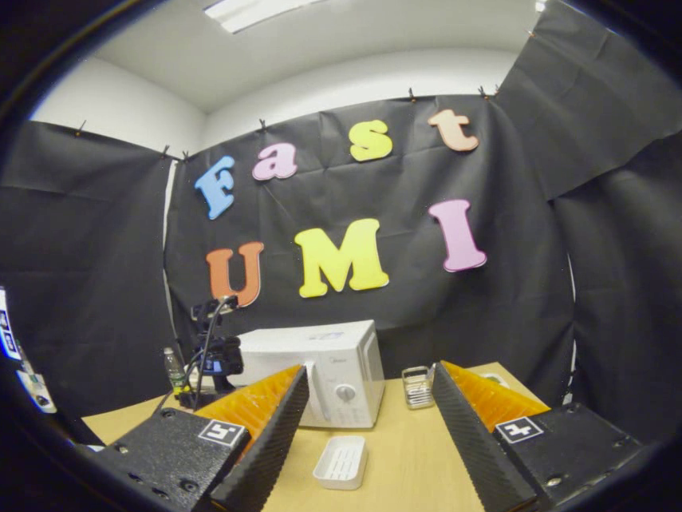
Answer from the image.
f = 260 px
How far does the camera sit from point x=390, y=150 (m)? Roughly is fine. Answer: Roughly 1.03 meters.
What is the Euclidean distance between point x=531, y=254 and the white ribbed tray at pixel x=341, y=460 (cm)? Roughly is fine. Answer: Close to 97 centimeters.
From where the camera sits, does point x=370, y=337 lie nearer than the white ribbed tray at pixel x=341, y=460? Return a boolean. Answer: false
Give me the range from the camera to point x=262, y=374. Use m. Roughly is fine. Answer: Looks like 0.52 meters.
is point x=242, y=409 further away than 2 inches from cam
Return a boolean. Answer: true
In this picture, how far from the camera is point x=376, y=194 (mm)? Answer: Looks like 1019 millimeters.
